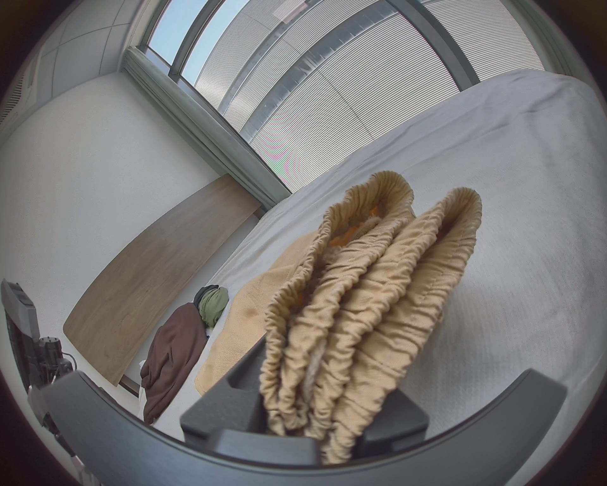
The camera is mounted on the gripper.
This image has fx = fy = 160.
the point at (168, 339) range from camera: 12.6 inches
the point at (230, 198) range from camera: 45.4 inches
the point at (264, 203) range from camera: 50.7 inches
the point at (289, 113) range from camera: 35.2 inches
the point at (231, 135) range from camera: 39.7 inches
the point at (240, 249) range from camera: 33.2 inches
